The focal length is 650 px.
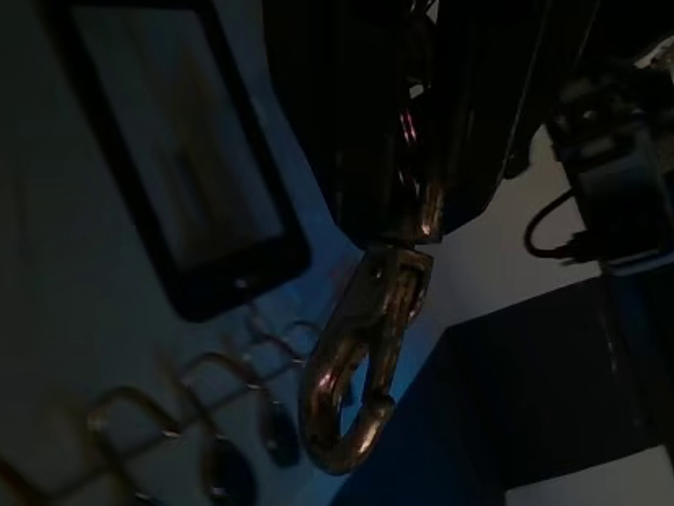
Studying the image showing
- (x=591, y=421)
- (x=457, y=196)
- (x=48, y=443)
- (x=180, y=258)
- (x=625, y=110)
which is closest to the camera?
(x=457, y=196)

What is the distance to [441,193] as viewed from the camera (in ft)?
0.29

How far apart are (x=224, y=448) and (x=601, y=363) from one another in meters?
0.75

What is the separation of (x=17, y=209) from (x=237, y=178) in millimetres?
124

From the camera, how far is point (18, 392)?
0.12 m

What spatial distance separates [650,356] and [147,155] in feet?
2.55

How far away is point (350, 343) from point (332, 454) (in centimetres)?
1.7

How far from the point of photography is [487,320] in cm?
86.2

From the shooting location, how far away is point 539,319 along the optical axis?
2.777ft

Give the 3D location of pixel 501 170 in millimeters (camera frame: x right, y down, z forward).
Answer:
(21, -11, 84)

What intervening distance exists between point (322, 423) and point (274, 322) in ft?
0.51

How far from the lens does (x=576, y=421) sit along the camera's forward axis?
833mm

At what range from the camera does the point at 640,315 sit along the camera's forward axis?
2.664 feet

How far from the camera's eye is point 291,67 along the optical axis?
7.6 centimetres

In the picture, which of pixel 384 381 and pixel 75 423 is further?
pixel 75 423

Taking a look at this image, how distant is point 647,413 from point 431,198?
0.85m

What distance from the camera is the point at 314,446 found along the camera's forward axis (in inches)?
3.67

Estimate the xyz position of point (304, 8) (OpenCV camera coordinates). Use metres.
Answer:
(-0.003, -0.025, 0.070)

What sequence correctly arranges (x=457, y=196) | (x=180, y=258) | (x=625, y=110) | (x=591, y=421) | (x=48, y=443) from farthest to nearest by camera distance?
(x=591, y=421)
(x=625, y=110)
(x=180, y=258)
(x=48, y=443)
(x=457, y=196)

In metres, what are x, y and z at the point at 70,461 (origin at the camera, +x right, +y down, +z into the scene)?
(-0.054, 0.042, 0.128)

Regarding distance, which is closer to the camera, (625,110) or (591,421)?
(625,110)

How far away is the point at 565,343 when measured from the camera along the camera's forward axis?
0.84 m

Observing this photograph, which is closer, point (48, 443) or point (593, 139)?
point (48, 443)
